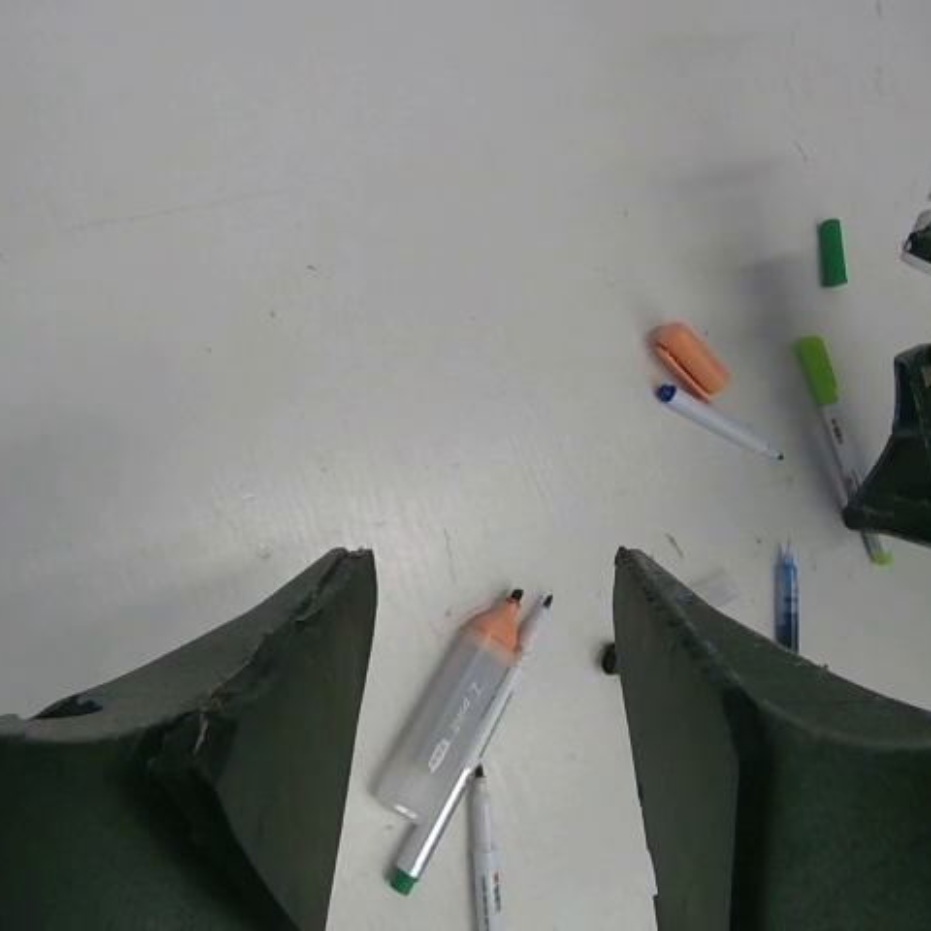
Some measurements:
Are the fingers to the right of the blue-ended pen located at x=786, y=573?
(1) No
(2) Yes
(1) No
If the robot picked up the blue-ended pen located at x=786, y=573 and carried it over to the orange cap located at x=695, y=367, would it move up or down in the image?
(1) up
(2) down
(1) up
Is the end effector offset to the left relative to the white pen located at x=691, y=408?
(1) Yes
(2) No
(1) Yes
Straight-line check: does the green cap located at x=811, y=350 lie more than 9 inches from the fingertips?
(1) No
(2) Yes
(2) Yes
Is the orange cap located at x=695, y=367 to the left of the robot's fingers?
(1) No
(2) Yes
(1) No
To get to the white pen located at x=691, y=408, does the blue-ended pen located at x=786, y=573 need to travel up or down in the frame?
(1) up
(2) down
(1) up
